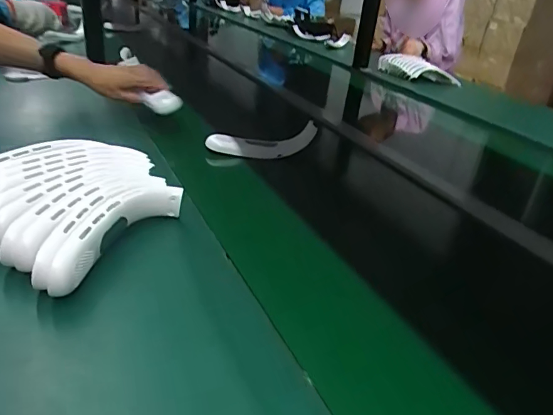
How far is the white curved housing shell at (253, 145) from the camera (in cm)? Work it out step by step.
Opposite edges: (205, 146), (317, 131)
Actual size ≈ 21.0 cm
Size in the image = √((317 - 205)² + (146 - 131)²) = 113 px
Focal length ≈ 450 px
Depth = focal length · actual size / size in the image = 450 · 21.0 / 113 = 83.6 cm
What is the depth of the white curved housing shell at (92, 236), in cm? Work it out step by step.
Opposite edges: (46, 286), (183, 189)
Actual size ≈ 18.7 cm
Size in the image = √((183 - 46)² + (286 - 189)²) = 168 px
Depth = focal length · actual size / size in the image = 450 · 18.7 / 168 = 50.1 cm
